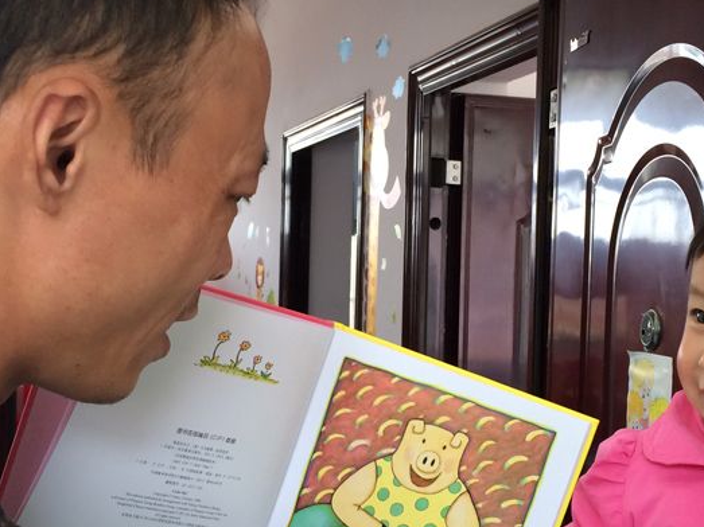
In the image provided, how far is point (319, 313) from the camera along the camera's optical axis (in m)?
4.87

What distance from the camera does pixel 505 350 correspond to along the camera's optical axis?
330 centimetres

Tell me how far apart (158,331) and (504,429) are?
34 cm

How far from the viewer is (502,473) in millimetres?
905

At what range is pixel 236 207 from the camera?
0.76m

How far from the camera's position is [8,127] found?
60 cm

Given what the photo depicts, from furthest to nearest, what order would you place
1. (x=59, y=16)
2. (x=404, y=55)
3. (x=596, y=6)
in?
1. (x=404, y=55)
2. (x=596, y=6)
3. (x=59, y=16)

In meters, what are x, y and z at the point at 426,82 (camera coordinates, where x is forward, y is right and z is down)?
(3.18, 0.23, -0.55)

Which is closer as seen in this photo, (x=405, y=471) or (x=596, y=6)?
(x=405, y=471)

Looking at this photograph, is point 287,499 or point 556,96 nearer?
point 287,499

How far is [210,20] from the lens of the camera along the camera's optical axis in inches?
26.3

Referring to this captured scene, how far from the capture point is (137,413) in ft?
2.88

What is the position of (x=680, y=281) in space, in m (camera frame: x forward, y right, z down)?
(1.62, 0.52, 0.03)

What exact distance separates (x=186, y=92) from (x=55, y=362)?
0.20 meters

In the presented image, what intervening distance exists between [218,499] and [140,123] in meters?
0.39

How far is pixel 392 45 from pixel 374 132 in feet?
1.04

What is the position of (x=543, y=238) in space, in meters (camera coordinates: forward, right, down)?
(2.24, 0.42, -0.05)

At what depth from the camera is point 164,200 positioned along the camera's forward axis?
0.66 metres

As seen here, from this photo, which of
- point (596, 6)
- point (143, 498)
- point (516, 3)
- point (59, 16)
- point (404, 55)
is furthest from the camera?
point (404, 55)

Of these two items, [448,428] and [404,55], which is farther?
[404,55]

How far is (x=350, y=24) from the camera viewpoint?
398cm

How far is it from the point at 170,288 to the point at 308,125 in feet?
12.3

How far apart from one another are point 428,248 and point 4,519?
2.76m
